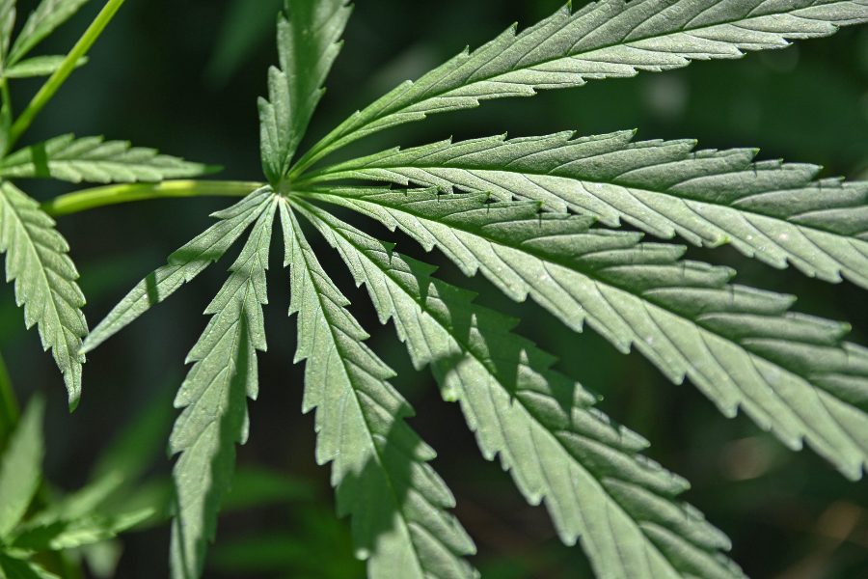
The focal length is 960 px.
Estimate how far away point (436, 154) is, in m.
0.150
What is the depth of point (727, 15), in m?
0.146
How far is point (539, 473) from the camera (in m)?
0.135
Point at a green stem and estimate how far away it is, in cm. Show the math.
Pixel: (145, 194)
Edge pixels: (42, 204), (262, 184)
Size in pixels = sqrt((262 - 42)^2 + (204 - 184)^2) = 221 px
Real size: about 3.9 cm
Distance from the camera = focal length * real size / size in pixels = 960 * 3.9 / 221 = 16.9 cm
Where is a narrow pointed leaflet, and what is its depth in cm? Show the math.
Pixel: (183, 264)
Edge pixels: (81, 349), (270, 191)
Size in pixels = sqrt((270 - 81)^2 + (349 - 191)^2) = 246 px
Real size: about 3.8 cm
Distance from the camera = focal length * real size / size in pixels = 960 * 3.8 / 246 = 14.8 cm
